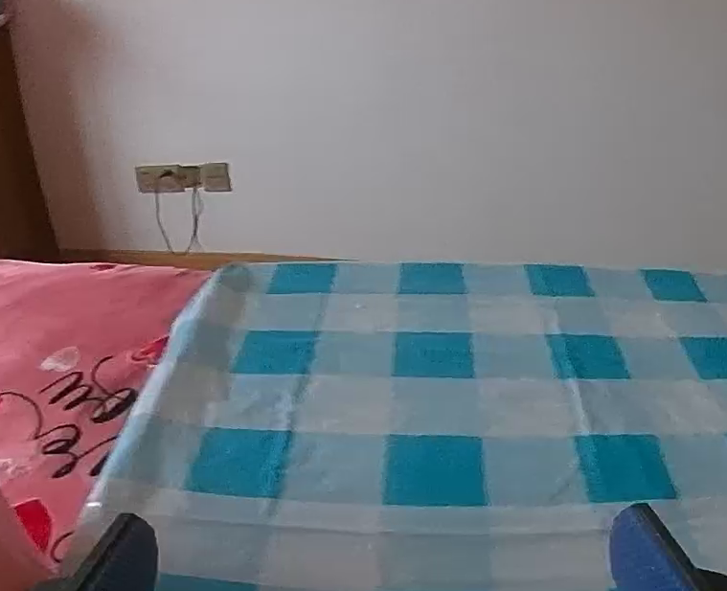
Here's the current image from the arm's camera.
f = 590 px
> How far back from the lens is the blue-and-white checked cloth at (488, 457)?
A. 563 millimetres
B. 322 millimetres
B.
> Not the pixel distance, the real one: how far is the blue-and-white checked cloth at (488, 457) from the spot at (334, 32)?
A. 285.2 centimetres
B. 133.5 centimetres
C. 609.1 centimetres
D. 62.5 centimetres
B.
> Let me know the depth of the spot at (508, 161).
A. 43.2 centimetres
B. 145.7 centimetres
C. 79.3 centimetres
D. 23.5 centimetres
B.
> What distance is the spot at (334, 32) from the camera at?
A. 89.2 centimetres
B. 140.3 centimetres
B.
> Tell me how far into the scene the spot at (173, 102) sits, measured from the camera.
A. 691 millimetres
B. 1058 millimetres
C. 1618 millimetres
C.
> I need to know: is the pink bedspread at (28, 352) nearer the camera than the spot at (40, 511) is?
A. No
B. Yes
A.
